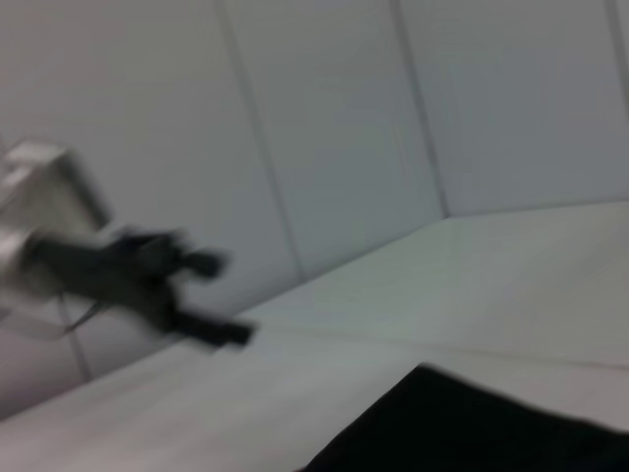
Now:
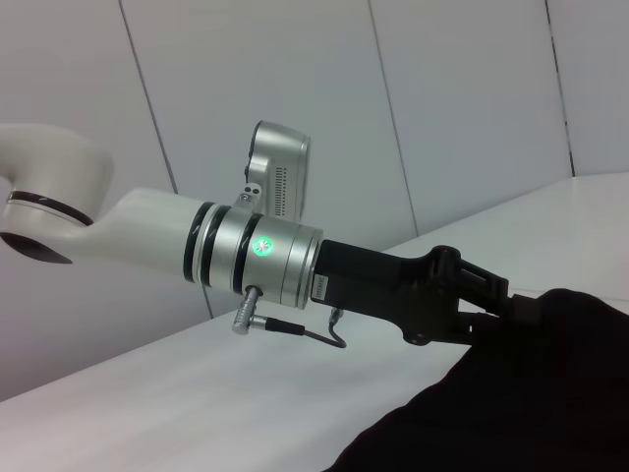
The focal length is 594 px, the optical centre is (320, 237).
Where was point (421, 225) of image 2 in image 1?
[303, 270]
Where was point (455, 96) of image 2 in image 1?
[331, 145]
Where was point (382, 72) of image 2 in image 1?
[258, 123]
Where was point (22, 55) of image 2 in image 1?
out of view
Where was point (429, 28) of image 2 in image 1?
[303, 80]
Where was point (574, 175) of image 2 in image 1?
[445, 216]
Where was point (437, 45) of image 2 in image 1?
[311, 97]
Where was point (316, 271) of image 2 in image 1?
moved
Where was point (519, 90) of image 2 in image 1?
[391, 138]
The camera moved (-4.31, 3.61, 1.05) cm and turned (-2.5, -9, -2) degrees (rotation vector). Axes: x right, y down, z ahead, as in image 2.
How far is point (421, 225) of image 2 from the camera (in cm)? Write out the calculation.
In image 1: (303, 270)
Lens distortion: small
Corrected for the turn = (303, 270) rotated by (2.5, 9, 2) degrees = (396, 245)
Disparity in x = 396 - 421 = -25 px
Pixels from centre = 396 - 320 = 76 px
Depth = (focal length * move right - pixels from centre * move ahead) / disparity = (594 * (-4.31) - 76 * 1.05) / (-25) = (-2560.14 - 79.8) / (-25) = -2639.94 / (-25) = 105.6 cm
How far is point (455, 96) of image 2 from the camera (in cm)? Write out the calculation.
In image 1: (331, 145)
Lens distortion: small
Corrected for the turn = (331, 145) rotated by (2.5, 9, 2) degrees = (430, 119)
Disparity in x = 430 - 455 = -25 px
Pixels from centre = 430 - 320 = 110 px
Depth = (focal length * move right - pixels from centre * move ahead) / disparity = (594 * (-4.31) - 110 * 1.05) / (-25) = (-2560.14 - 115.5) / (-25) = -2675.64 / (-25) = 107.0 cm
